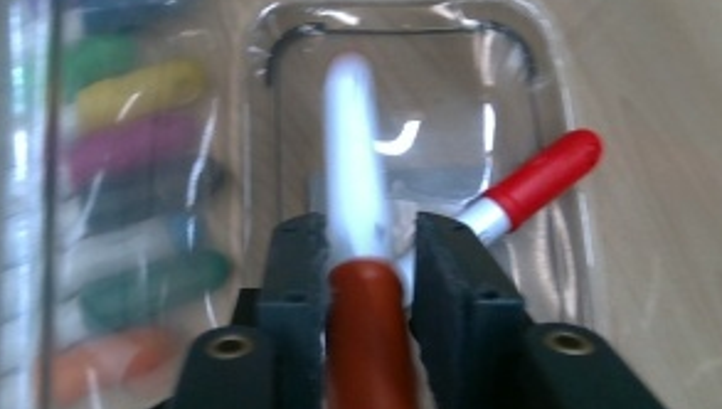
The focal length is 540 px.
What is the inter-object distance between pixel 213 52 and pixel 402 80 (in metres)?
0.073

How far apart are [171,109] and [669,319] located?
0.648 feet

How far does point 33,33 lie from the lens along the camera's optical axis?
0.062 metres

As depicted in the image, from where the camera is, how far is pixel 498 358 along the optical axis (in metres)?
0.072

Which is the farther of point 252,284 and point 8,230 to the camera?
point 252,284

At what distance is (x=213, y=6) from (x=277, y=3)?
0.081ft

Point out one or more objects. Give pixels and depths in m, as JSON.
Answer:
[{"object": "dark red cap", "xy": [370, 392], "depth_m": 0.078}]

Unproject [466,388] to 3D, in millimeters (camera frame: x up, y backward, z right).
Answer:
(-25, -72, 14)

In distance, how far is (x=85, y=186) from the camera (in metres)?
0.171

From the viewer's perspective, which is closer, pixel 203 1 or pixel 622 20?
pixel 203 1

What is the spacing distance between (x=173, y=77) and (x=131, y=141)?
3.1 cm

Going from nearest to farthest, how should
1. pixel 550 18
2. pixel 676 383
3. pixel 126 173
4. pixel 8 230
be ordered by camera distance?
pixel 8 230 → pixel 126 173 → pixel 676 383 → pixel 550 18

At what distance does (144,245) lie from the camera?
175mm

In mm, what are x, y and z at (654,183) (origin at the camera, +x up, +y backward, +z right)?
(8, -212, 111)

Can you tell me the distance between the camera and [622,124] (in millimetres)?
215

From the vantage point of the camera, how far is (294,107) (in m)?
0.200

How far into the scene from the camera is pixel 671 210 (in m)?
0.210

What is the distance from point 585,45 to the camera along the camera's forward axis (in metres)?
0.220
